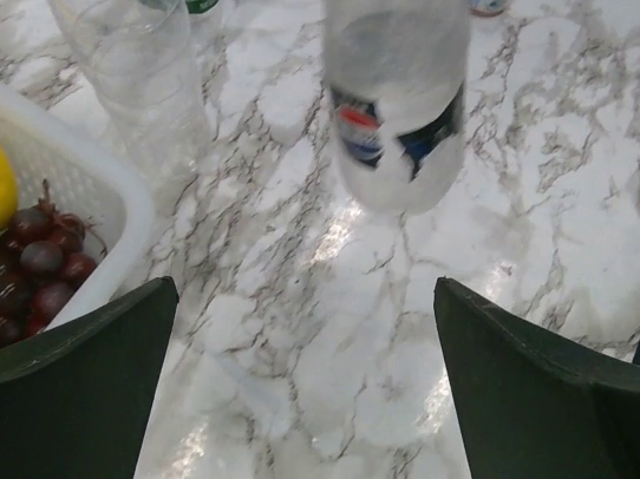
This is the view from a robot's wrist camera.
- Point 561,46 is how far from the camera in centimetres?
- approximately 45.1 cm
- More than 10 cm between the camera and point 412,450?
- yes
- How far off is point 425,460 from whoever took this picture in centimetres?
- approximately 29.7 cm
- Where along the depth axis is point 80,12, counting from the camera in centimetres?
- approximately 20.4 cm
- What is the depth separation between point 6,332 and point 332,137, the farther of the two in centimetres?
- approximately 14.0 cm
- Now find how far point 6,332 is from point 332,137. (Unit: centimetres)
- approximately 26.0 cm
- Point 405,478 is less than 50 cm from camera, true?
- yes
